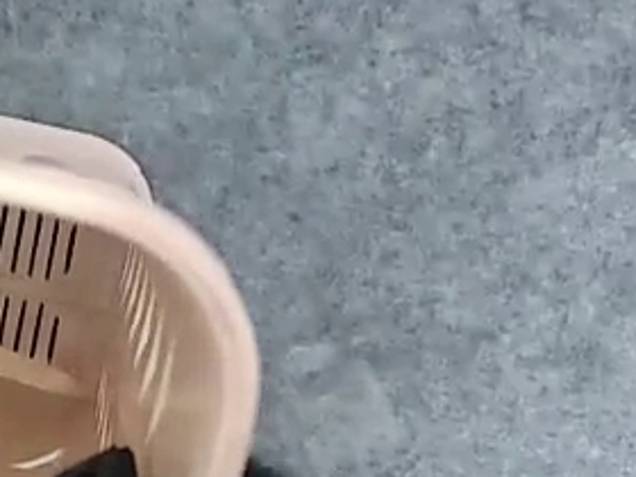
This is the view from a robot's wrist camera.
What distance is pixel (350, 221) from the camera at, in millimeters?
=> about 254 millimeters
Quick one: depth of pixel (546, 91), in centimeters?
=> about 26.1 centimeters
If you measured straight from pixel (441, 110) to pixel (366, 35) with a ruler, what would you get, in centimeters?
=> about 2.6 centimeters
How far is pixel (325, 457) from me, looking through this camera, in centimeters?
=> about 25.8 centimeters
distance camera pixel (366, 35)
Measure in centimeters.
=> about 25.1 centimeters
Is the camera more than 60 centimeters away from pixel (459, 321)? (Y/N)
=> N
